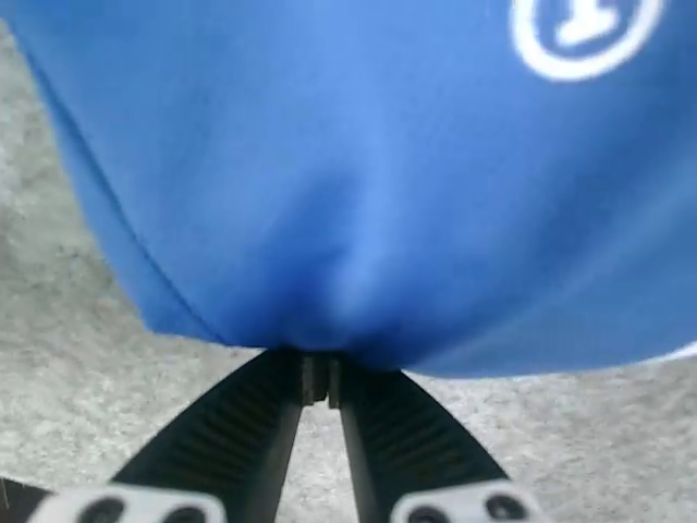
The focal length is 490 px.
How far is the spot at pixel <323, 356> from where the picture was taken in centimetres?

12.1cm

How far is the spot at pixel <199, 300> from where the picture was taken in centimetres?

11.6cm

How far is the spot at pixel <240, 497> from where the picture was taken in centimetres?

7.8cm

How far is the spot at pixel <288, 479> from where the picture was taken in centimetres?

19.6cm

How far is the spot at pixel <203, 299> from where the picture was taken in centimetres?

11.5cm

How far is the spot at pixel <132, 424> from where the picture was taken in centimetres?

17.5cm

